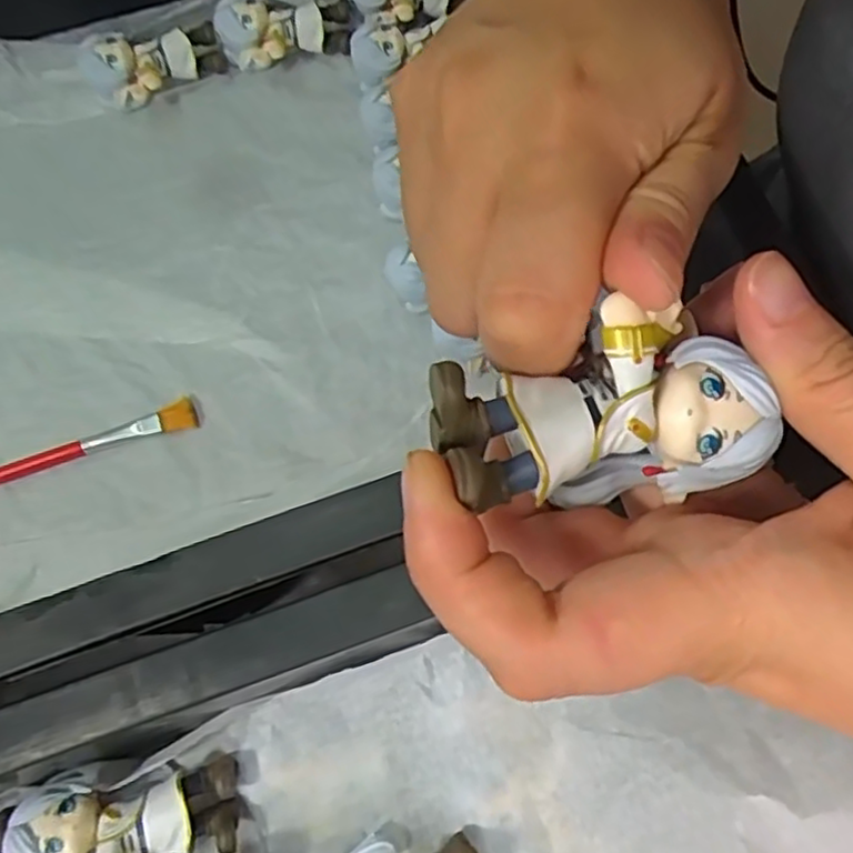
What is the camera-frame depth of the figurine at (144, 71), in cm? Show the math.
Edge pixels: (84, 75), (227, 58)
True size across the view: about 6.9 cm
Size in the image = sqrt((227 - 84)^2 + (75 - 58)^2) = 144 px
Focal length: about 740 px
Distance from the camera = focal length * true size / size in the image = 740 * 6.9 / 144 = 35.5 cm
